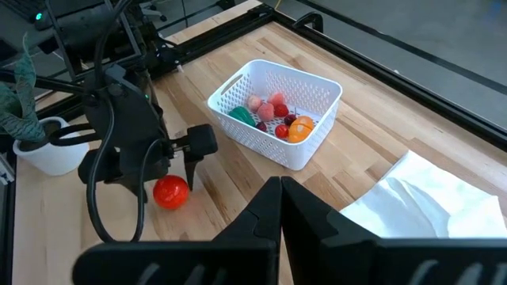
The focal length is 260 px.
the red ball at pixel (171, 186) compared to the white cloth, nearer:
The white cloth
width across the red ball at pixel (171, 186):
5.3 centimeters
